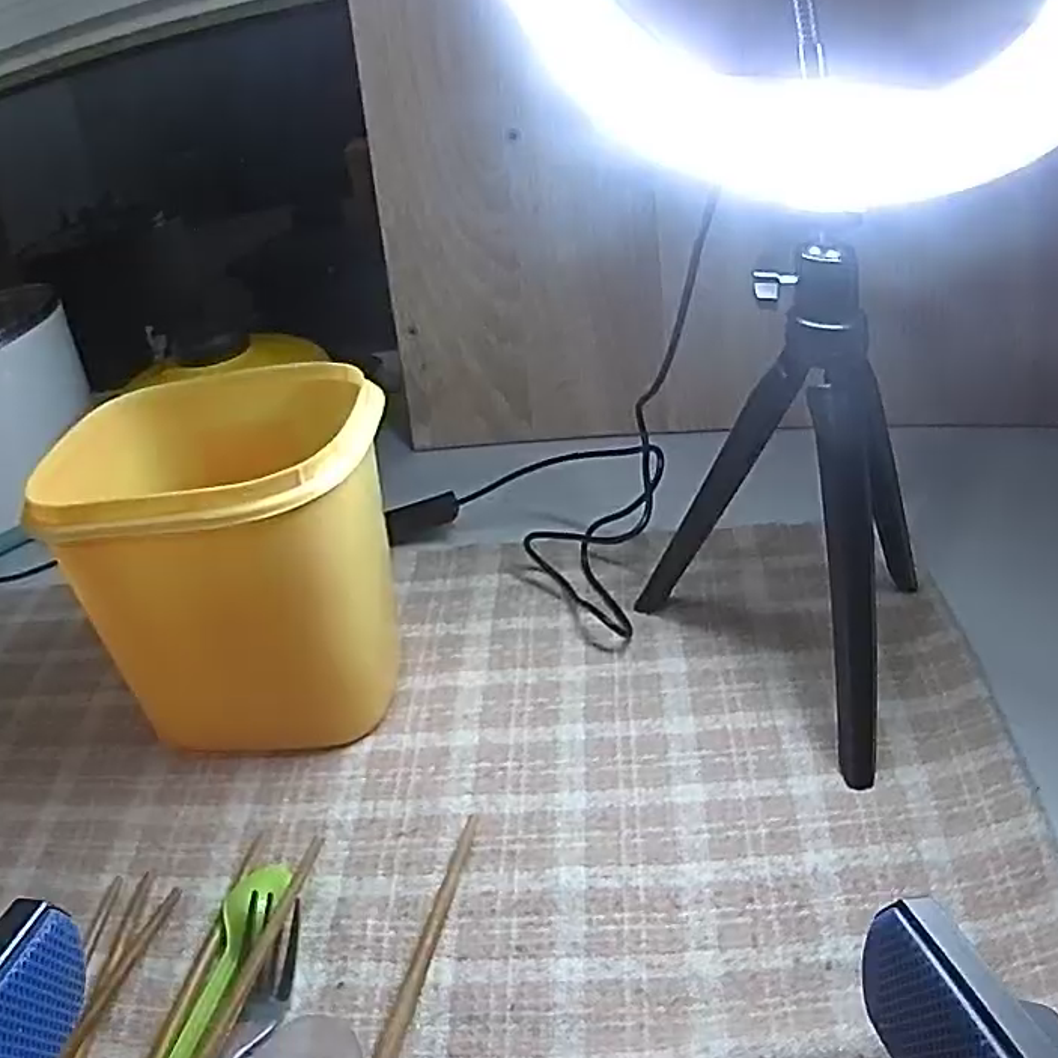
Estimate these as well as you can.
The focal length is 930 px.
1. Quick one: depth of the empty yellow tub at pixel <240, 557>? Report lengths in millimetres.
329 mm
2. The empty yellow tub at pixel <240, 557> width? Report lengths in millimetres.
134 mm
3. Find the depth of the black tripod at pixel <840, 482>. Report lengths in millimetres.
323 mm
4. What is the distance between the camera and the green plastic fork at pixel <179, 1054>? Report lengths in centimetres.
28.8 cm
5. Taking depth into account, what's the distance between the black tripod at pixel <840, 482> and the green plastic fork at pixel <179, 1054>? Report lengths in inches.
12.4 in
